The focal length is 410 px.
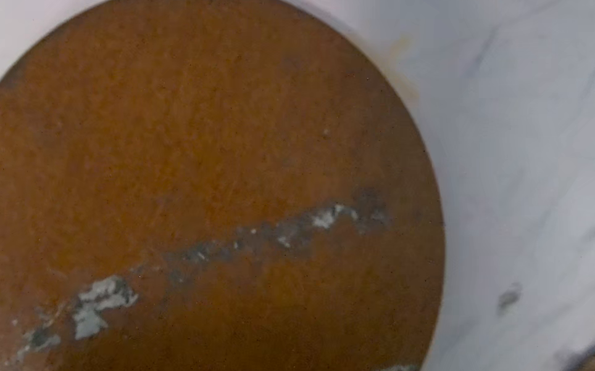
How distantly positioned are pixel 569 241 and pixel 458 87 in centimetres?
4.8

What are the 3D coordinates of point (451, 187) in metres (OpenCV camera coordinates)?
(0.037, 0.001, 0.112)

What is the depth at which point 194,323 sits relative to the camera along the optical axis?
0.087 meters

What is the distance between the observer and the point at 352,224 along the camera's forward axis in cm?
9.9

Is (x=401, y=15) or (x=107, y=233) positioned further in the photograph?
(x=401, y=15)

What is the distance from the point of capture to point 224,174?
9.2 centimetres

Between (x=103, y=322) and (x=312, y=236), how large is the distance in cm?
4.9

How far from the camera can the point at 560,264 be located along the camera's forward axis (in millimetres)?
119

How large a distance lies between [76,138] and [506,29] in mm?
109

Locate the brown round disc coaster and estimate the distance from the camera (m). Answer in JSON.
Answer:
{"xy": [187, 207], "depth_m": 0.089}

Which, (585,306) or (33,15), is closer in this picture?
(33,15)

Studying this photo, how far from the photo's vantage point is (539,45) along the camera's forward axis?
0.395ft

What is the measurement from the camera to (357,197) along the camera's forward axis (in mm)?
100

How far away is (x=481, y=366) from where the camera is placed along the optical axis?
112mm

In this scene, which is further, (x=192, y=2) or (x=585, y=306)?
(x=585, y=306)

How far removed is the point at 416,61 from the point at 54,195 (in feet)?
0.299

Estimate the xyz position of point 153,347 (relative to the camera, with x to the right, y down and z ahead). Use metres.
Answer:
(-0.031, 0.033, 0.085)

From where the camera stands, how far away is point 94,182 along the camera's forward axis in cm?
8.4
